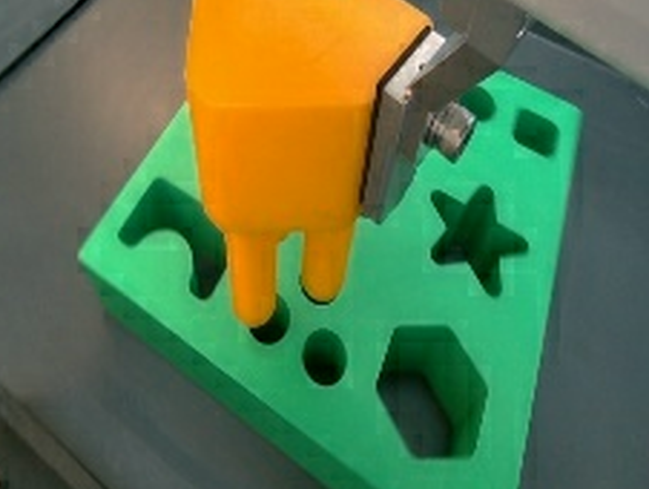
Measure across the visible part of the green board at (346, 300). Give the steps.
Real span ≈ 24.5 cm
Endpoints: (81, 254), (542, 334)
Span in the image = √((542 - 81)² + (334 - 254)²) = 468 px
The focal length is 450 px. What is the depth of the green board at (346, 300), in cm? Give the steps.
Distance from the camera = focal length · real span / span in the image = 450 · 24.5 / 468 = 23.6 cm
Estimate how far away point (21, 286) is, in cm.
28.9
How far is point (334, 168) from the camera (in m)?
0.120
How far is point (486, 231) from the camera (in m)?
0.269
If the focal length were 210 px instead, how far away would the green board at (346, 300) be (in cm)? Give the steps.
Distance from the camera = focal length · real span / span in the image = 210 · 24.5 / 468 = 11.0 cm
